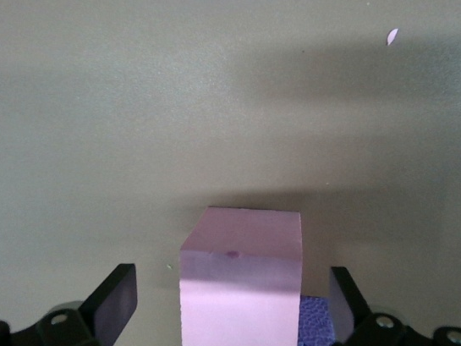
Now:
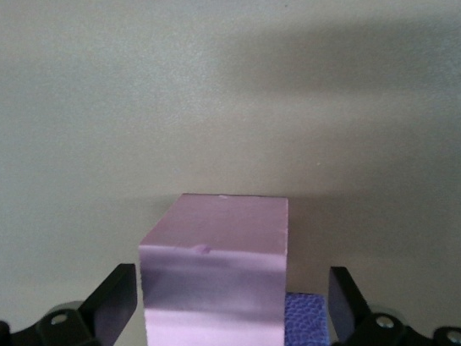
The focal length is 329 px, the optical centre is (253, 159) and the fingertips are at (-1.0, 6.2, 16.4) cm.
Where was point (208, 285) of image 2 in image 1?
[237, 285]
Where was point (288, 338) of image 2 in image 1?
[299, 333]
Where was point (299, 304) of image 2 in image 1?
[307, 305]
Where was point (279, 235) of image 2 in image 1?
[295, 244]
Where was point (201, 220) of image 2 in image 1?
[229, 229]
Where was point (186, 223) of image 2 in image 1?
[216, 232]
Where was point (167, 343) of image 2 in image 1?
[199, 334]
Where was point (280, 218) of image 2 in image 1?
[295, 230]
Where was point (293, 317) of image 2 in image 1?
[303, 316]
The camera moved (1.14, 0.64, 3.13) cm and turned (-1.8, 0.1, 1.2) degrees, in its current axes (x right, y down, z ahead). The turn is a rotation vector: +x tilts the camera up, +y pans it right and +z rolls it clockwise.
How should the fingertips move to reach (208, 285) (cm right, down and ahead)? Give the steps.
Same point in image 1: (237, 285)
Lens distortion: small
Corrected for the turn = (237, 285) rotated by (1.8, -0.1, -1.2) degrees = (239, 274)
Disparity in x = 239 - 208 = 31 px
Pixels from centre = 239 - 253 = -14 px
Depth = (focal length * move right - pixels from centre * move ahead) / disparity = (329 * 1.14 - (-14) * 3.13) / 31 = (375.06 - (-43.82)) / 31 = 418.88 / 31 = 13.5 cm
Right of the camera = (x - centre x) * depth / focal length = (208 - 253) * 13.5 / 329 = -1.8 cm
Down from the camera = (y - centre y) * depth / focal length = (285 - 159) * 13.5 / 329 = 5.2 cm
From the fingertips = (right, down, depth) - fingertips = (-1.8, 5.2, 13.5) - (-1.0, 6.2, 16.4) = (-0.8, -1.0, -2.9) cm
Would the fingertips close on that exact spot? maybe
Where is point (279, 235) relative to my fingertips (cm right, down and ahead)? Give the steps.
Same point in image 1: (295, 244)
Lens distortion: small
Corrected for the turn = (295, 244) rotated by (1.8, -0.1, -1.2) degrees = (296, 232)
Disparity in x = 296 - 279 = 17 px
Pixels from centre = 296 - 253 = 43 px
Depth = (focal length * move right - pixels from centre * move ahead) / disparity = (329 * 1.14 - 43 * 3.13) / 17 = (375.06 - 134.59) / 17 = 240.47 / 17 = 14.1 cm
Right of the camera = (x - centre x) * depth / focal length = (279 - 253) * 14.1 / 329 = 1.1 cm
Down from the camera = (y - centre y) * depth / focal length = (235 - 159) * 14.1 / 329 = 3.3 cm
From the fingertips = (right, down, depth) - fingertips = (1.1, 3.3, 14.1) - (-1.0, 6.2, 16.4) = (2.1, -2.9, -2.3) cm
Would the fingertips close on that exact spot? no
